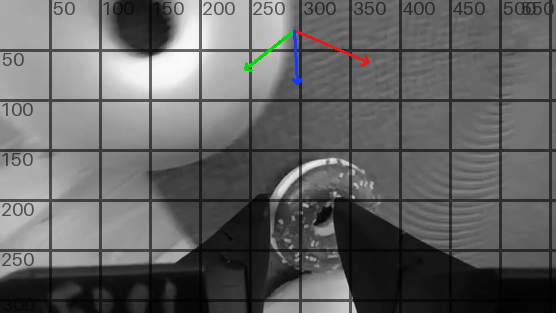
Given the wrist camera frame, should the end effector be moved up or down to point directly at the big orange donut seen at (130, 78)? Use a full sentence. In the wrist camera frame, the gripper points at the big orange donut seen at (130, 78) by going up.
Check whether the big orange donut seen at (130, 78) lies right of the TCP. no
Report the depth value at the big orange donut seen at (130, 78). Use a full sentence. Seen from the camera, the big orange donut seen at (130, 78) lies at a depth of 7.2 centimetres.
